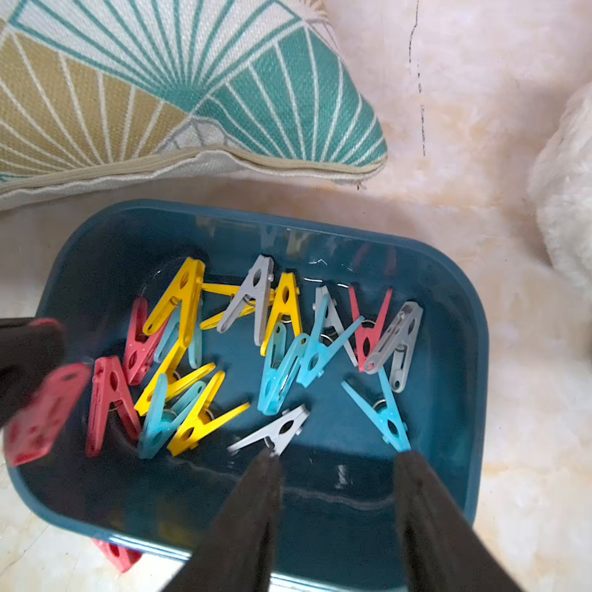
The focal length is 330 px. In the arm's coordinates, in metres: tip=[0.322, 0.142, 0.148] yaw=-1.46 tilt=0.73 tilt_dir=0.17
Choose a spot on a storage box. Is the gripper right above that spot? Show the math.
Storage box: pixel (97, 256)
Going straight down, the gripper lands at: (346, 427)
Gap right in the image ≈ -0.157 m
Gap up in the image ≈ 0.098 m
Image right, in the arm's axes = (cos(yaw), sin(yaw)) = (cos(-1.46), sin(-1.46)) = (0.111, -0.994)
Image up, in the arm's axes = (-sin(yaw), cos(yaw)) = (0.994, 0.111)
Move = gap right × image right + gap up × image up = -0.157 × (0.111, -0.994) + 0.098 × (0.994, 0.111) = (0.080, 0.167) m
New position = tip + move = (0.322, 0.142) + (0.080, 0.167) = (0.402, 0.309) m
Distance to move = √(0.080² + 0.167²) = 0.185 m
Lined up (within 0.02 m)? 0.185 ≥ 0.02, so no
